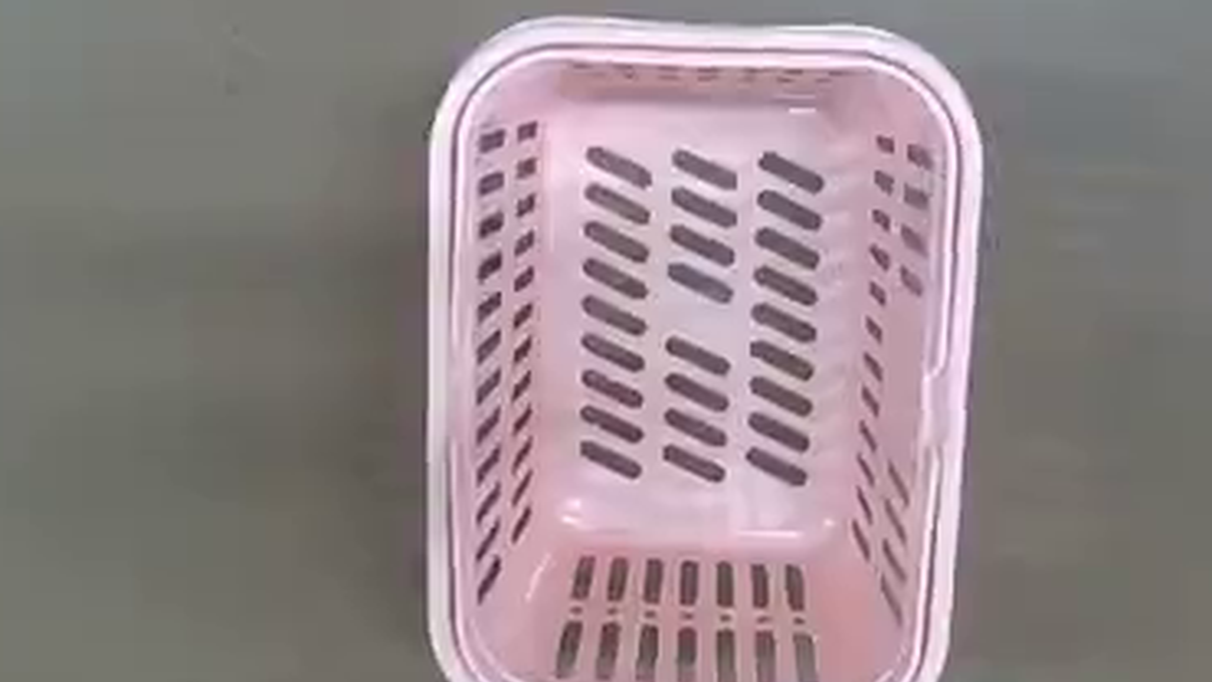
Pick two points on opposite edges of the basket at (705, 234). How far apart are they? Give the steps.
Physical size ~ 19.6 cm
Opposite edges: (430, 377), (963, 393)
Size in pixels = sqrt((963 - 430)**2 + (393 - 377)**2) = 533 px
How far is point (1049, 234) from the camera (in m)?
0.606
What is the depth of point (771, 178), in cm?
60.5
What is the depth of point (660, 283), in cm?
61.4
